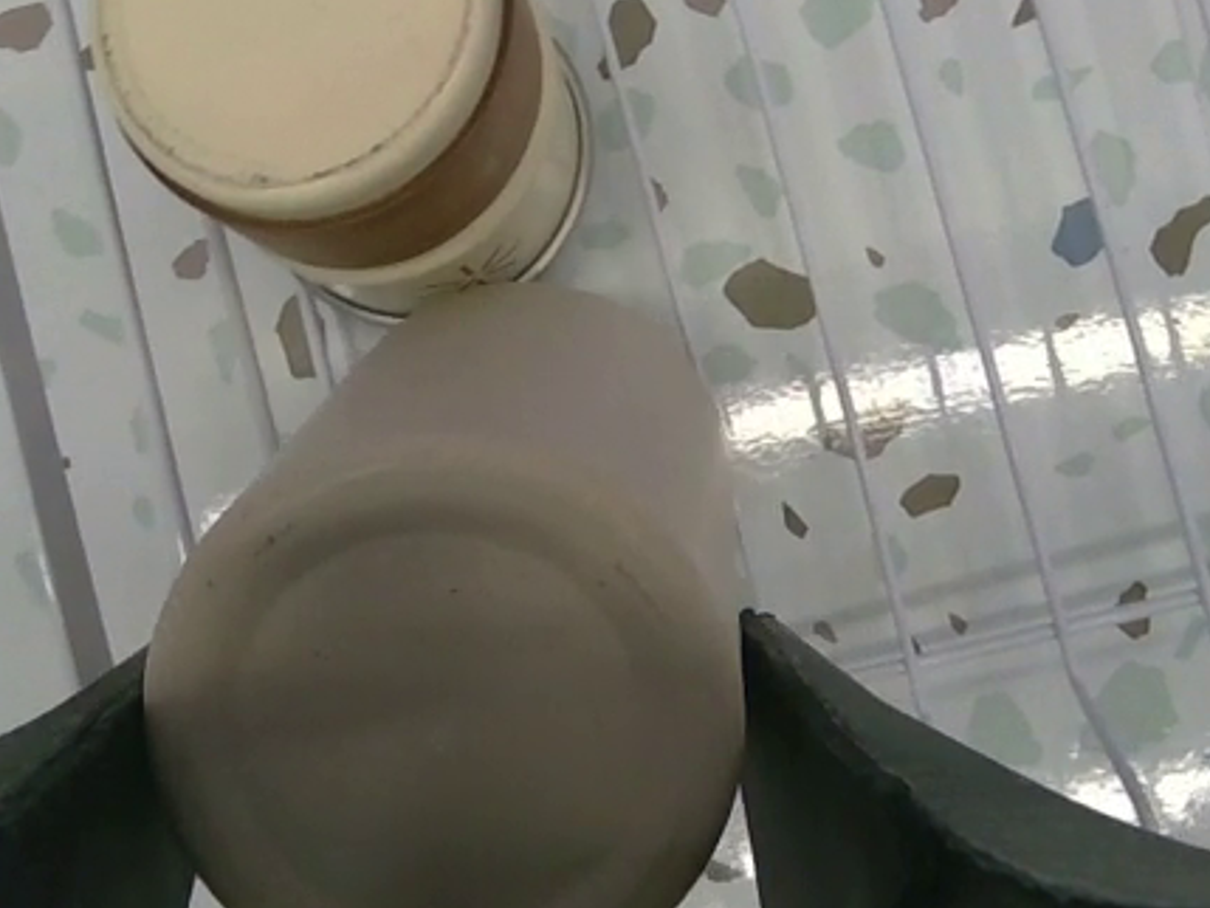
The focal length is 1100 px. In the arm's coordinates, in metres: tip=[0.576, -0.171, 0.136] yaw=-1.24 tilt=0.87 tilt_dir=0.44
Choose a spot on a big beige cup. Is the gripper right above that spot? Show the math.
Big beige cup: at (444, 681)
Where the gripper would land: (484, 633)
Error right in the picture ~ 0.002 m
Error up in the picture ~ 0.000 m
Picture right, in the arm's axes = (cos(yaw), sin(yaw)) = (cos(-1.24), sin(-1.24)) = (0.325, -0.946)
Picture up, in the arm's axes = (-sin(yaw), cos(yaw)) = (0.946, 0.325)
Move = error right * picture right + error up * picture up = 0.002 * (0.325, -0.946) + 0.000 * (0.946, 0.325) = (0.001, -0.002) m
Target = tip + move = (0.576, -0.171) + (0.001, -0.002) = (0.577, -0.173) m
Distance to move = sqrt(0.001**2 + (-0.002)**2) = 0.002 m
Lined up (within 0.02 m)? 0.002 < 0.02, so yes
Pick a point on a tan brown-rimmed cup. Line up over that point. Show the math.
Tan brown-rimmed cup: at (331, 63)
Where the gripper would land: (484, 633)
Error right in the picture ~ -0.025 m
Error up in the picture ~ 0.081 m
Picture right, in the arm's axes = (cos(yaw), sin(yaw)) = (cos(-1.24), sin(-1.24)) = (0.325, -0.946)
Picture up, in the arm's axes = (-sin(yaw), cos(yaw)) = (0.946, 0.325)
Move = error right * picture right + error up * picture up = -0.025 * (0.325, -0.946) + 0.081 * (0.946, 0.325) = (0.069, 0.050) m
Target = tip + move = (0.576, -0.171) + (0.069, 0.050) = (0.645, -0.121) m
Distance to move = sqrt(0.069**2 + 0.050**2) = 0.085 m
Lined up already (within 0.02 m)? 0.085 >= 0.02, so no
